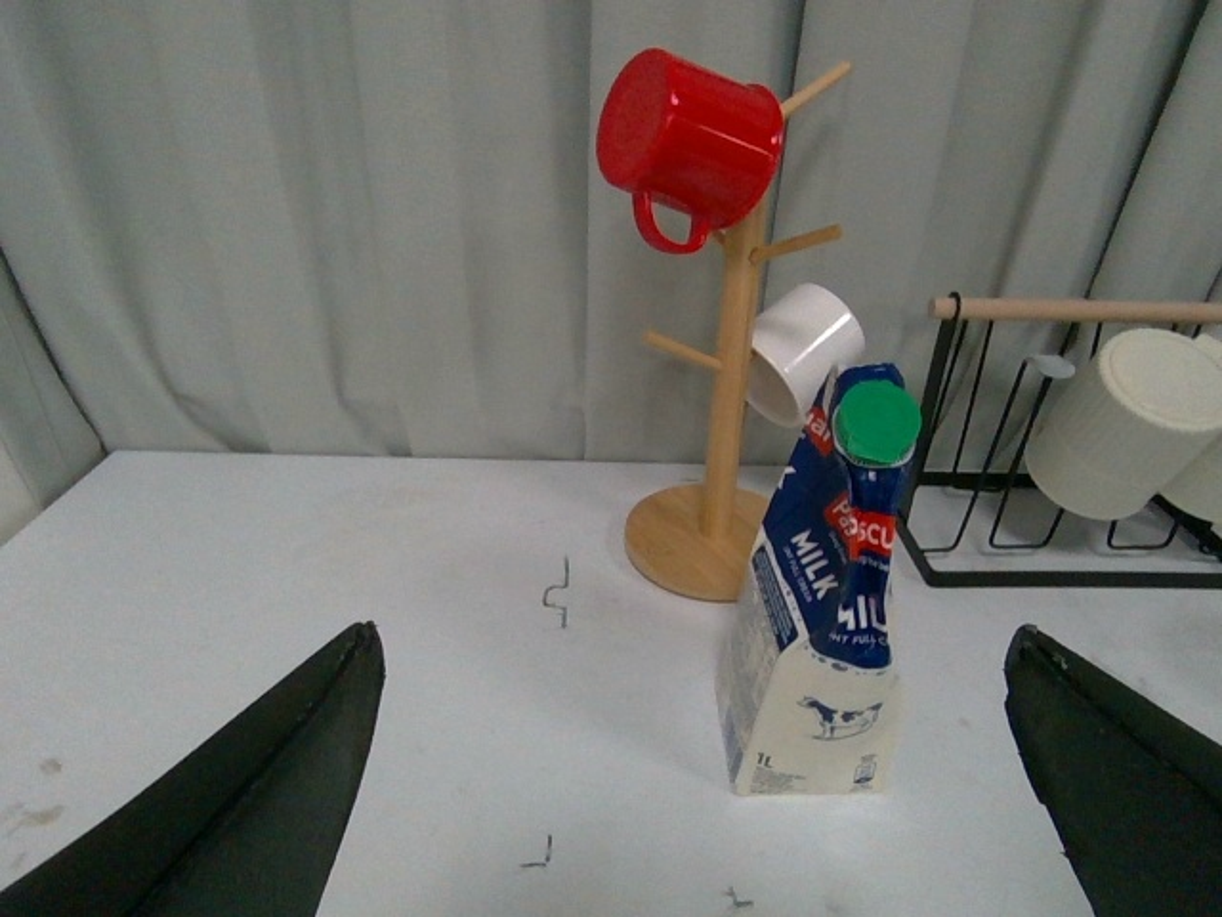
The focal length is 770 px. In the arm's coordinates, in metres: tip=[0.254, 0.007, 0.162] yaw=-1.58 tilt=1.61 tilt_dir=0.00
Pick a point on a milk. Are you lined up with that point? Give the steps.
Milk: pixel (818, 610)
Where the gripper would land, going straight down: below the image
Error right in the image ≈ 0.082 m
Error up in the image ≈ 0.175 m
Image right, in the arm's axes = (cos(yaw), sin(yaw)) = (cos(-1.58), sin(-1.58)) = (-0.009, -1.000)
Image up, in the arm's axes = (-sin(yaw), cos(yaw)) = (1.000, -0.009)
Move = error right · image right + error up · image up = 0.082 · (-0.009, -1.000) + 0.175 · (1.000, -0.009) = (0.174, -0.084) m
New position = tip + move = (0.254, 0.007) + (0.174, -0.084) = (0.428, -0.077) m
Length of the move = √(0.174² + (-0.084)²) = 0.193 m
Lined up (within 0.02 m)? 0.193 ≥ 0.02, so no
